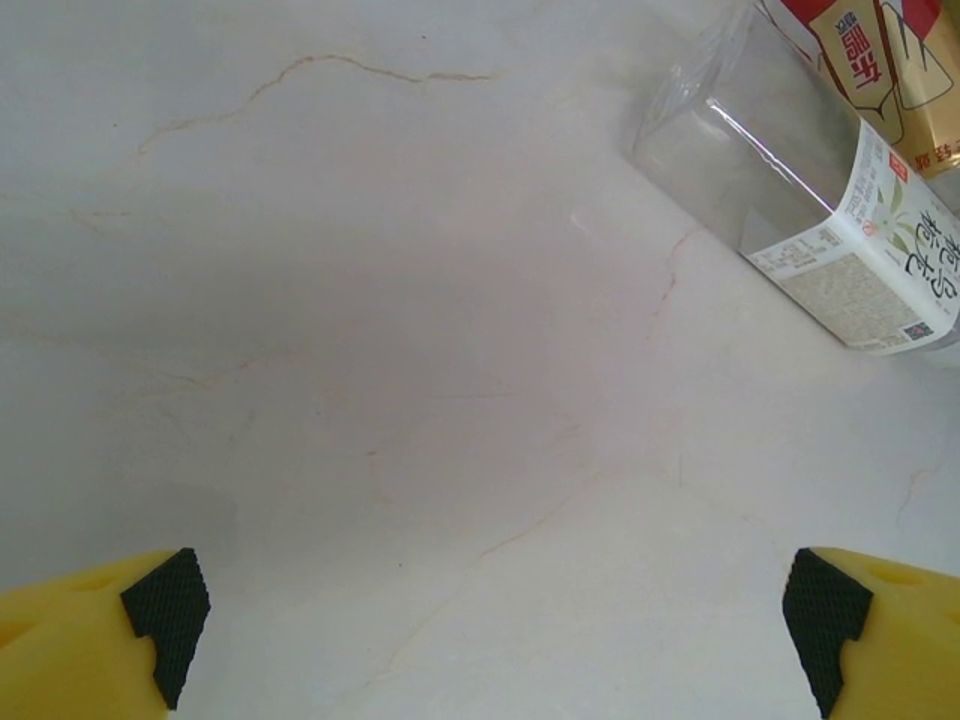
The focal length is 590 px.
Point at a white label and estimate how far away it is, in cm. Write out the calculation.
Location: (875, 270)
Edges: (822, 323), (932, 195)
Size in pixels = √((932 - 822)² + (323 - 195)²) = 169 px
True size ≈ 6.9 cm
Distance = focal length × true size / size in pixels = 590 × 6.9 / 169 = 24.1 cm
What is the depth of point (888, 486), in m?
0.27
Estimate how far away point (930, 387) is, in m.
0.31
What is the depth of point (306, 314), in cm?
16.9
